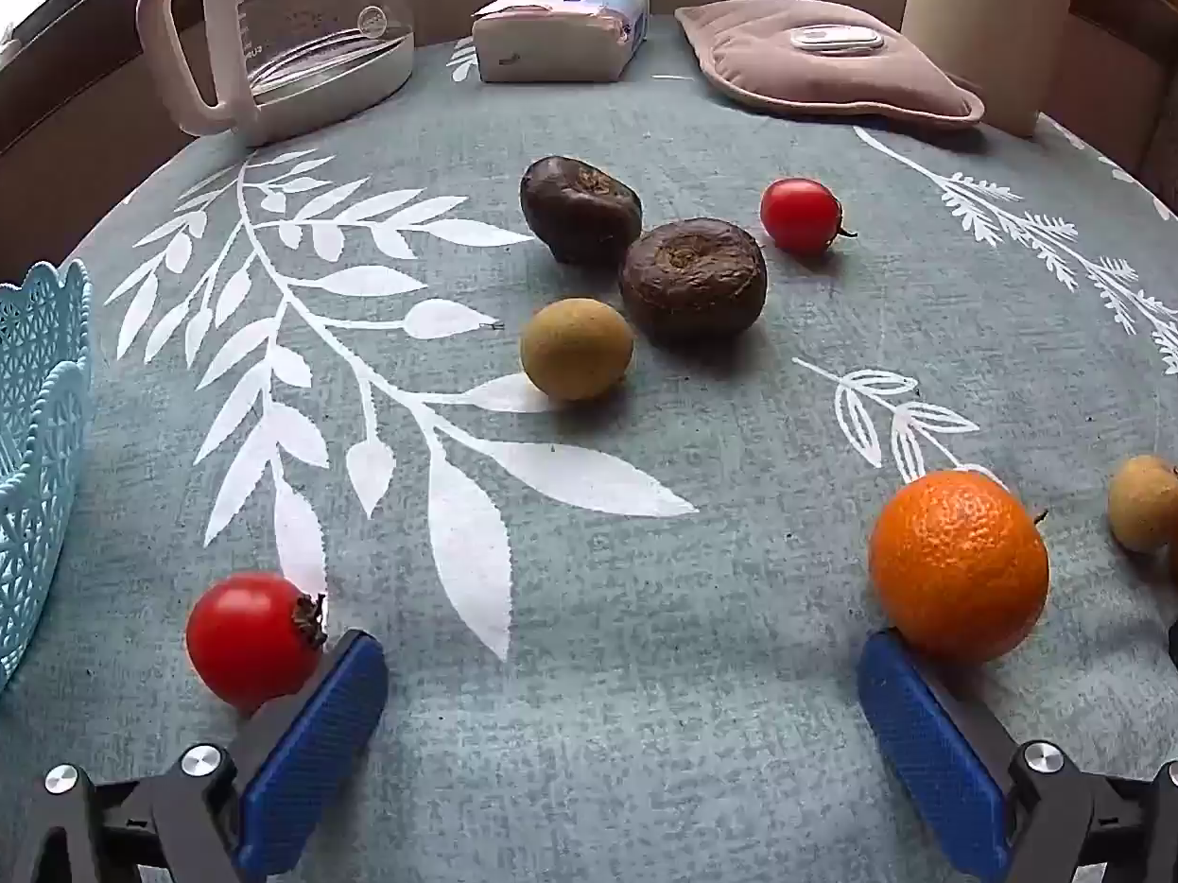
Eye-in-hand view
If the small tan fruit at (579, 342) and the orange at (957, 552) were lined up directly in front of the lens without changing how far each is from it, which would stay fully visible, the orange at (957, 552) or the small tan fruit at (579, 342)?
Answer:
the orange
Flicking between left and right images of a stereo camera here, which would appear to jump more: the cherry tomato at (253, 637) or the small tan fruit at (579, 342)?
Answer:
the cherry tomato
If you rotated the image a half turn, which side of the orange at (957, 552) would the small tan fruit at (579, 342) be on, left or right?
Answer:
right
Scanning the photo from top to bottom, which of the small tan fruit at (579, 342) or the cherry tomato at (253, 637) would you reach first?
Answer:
the small tan fruit
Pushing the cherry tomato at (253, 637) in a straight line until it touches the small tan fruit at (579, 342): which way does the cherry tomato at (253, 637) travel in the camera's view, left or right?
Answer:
right
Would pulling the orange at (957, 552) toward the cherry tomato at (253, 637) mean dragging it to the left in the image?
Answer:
yes
